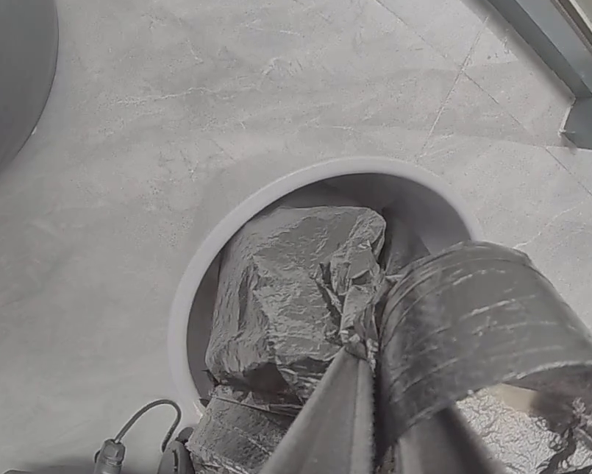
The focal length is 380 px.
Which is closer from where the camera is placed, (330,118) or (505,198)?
(330,118)

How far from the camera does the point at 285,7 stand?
37.3 cm

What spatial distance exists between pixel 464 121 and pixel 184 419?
562 millimetres

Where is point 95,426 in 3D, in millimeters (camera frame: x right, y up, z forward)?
(-270, -258, 487)

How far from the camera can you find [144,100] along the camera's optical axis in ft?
1.226

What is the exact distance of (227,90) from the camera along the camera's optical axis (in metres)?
0.391

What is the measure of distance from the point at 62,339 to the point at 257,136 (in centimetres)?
33.4

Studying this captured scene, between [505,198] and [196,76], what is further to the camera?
[505,198]

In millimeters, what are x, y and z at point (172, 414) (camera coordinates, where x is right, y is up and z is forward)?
(-169, -239, 509)

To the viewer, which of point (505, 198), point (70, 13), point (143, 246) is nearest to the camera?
point (70, 13)

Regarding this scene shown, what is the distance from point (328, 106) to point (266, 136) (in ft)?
0.264

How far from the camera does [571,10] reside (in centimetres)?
41.4

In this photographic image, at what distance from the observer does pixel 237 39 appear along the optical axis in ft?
1.226

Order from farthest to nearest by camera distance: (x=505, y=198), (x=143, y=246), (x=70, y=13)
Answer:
(x=505, y=198) → (x=143, y=246) → (x=70, y=13)

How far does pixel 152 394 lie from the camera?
1.613ft

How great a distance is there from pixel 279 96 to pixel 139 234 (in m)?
0.216

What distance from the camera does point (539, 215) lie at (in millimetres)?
581

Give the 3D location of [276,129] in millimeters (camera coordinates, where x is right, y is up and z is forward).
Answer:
(-24, 118, 419)

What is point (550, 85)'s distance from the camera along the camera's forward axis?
1.642 ft

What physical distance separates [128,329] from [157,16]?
34.8 cm

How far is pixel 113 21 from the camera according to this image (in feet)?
1.106

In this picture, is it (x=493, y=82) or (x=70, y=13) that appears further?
(x=493, y=82)

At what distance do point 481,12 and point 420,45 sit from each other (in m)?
0.122
